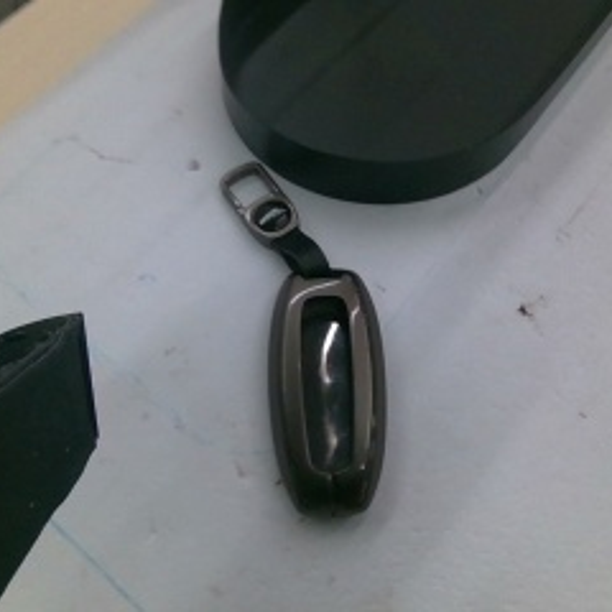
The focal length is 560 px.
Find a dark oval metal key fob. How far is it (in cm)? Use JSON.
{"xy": [325, 368], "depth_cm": 19.4}
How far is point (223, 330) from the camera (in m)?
0.218
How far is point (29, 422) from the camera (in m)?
0.074
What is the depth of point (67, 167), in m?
0.252
